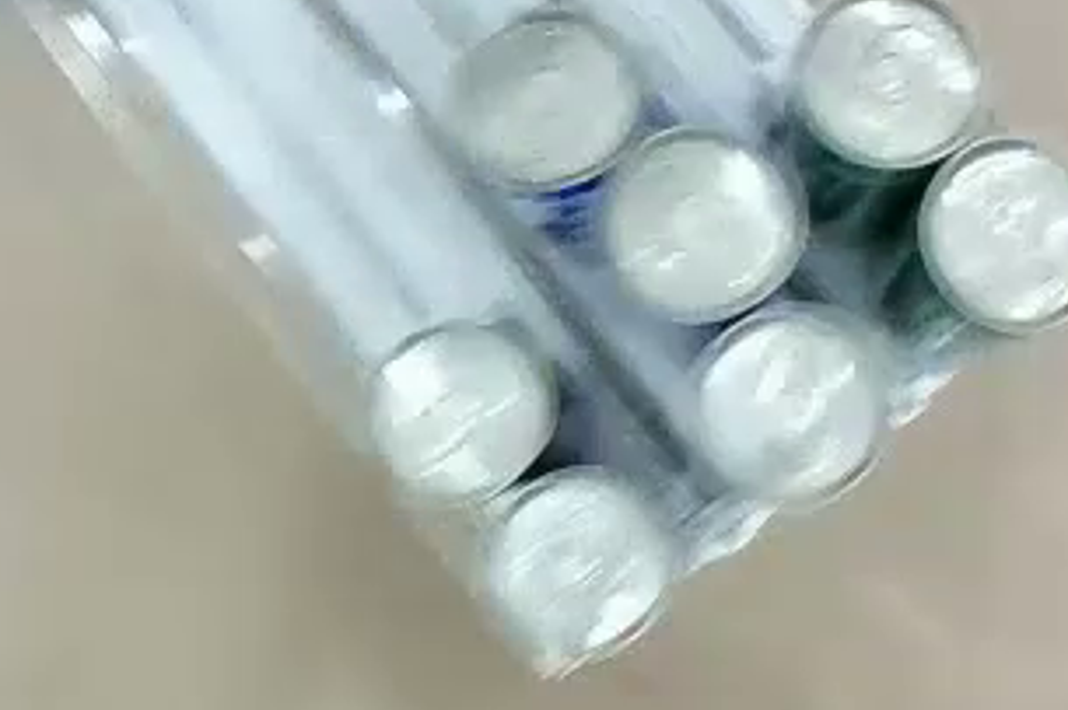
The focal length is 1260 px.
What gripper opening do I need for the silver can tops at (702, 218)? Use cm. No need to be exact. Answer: 5 cm
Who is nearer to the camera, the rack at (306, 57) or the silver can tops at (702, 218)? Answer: the silver can tops
